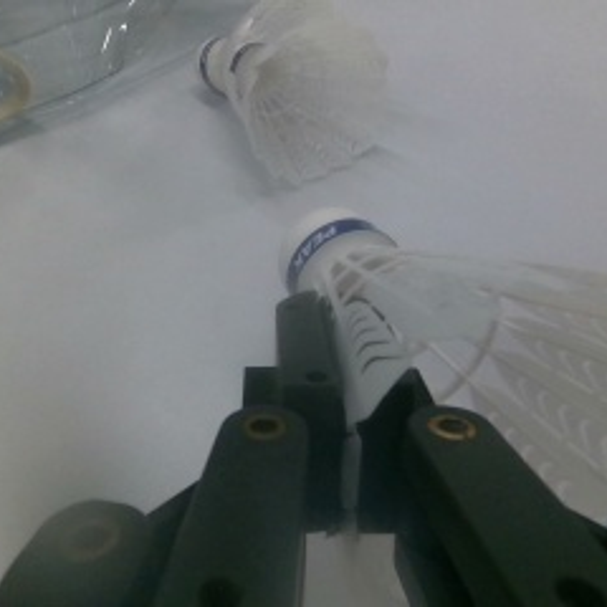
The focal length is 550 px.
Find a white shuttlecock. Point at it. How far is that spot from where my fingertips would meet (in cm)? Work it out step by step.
Where the fingertips would meet: pixel (318, 335), depth ≈ 11.2 cm
White shuttlecock: pixel (297, 69), depth ≈ 22.4 cm
Forward = object depth - fingertip depth = 22.4 - 11.2 = 11.2 cm
Right of the fingertips ≈ 0.0 cm
Down from the fingertips ≈ -10.2 cm
Total distance = √(forward² + right² + down²) = √(11.2² + 0.0² + (-10.2)²) = 15.1 cm
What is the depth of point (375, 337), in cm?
9.0
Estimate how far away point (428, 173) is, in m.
0.225
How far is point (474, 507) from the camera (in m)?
0.055
